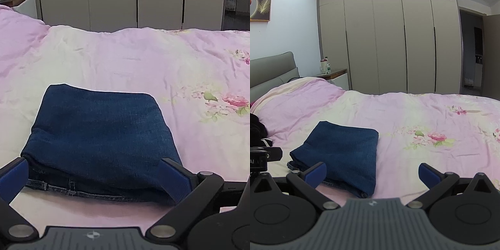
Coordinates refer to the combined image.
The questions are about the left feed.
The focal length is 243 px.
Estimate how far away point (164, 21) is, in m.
2.14
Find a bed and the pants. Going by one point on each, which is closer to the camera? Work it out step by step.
Bed: pixel (123, 68), depth ≈ 74.2 cm
Pants: pixel (101, 140), depth ≈ 44.2 cm
Depths: 44.2 < 74.2
Closer: pants
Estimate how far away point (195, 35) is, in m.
0.96
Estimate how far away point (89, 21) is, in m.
2.17
